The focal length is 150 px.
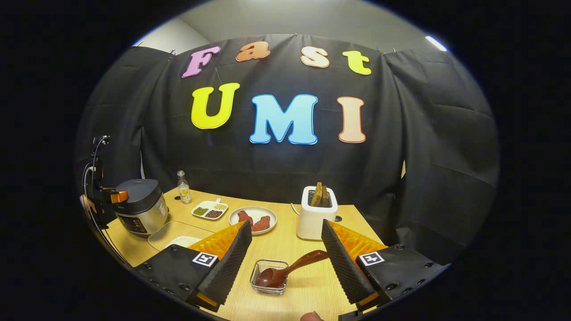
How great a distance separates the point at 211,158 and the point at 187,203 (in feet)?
1.109

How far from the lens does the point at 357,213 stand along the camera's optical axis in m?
0.602

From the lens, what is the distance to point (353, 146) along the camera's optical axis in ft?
2.450

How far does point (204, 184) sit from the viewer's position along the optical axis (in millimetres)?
812

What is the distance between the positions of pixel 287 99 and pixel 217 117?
427 millimetres

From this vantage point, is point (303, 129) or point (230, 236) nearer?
point (230, 236)

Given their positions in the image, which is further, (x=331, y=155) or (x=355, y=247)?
(x=331, y=155)

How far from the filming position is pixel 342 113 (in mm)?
727

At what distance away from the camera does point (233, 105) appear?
0.730m

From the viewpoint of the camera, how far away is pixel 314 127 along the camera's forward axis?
2.439 ft

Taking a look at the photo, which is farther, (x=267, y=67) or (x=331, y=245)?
(x=267, y=67)

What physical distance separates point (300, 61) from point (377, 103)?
1.900 feet

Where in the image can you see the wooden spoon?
[290,269]

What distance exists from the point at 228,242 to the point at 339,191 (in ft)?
2.609

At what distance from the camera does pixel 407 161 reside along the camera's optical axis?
0.580 m

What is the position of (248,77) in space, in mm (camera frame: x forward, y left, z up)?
(703, 242, 599)

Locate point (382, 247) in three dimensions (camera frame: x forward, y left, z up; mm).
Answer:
(70, -71, -71)

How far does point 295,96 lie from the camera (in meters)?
0.720
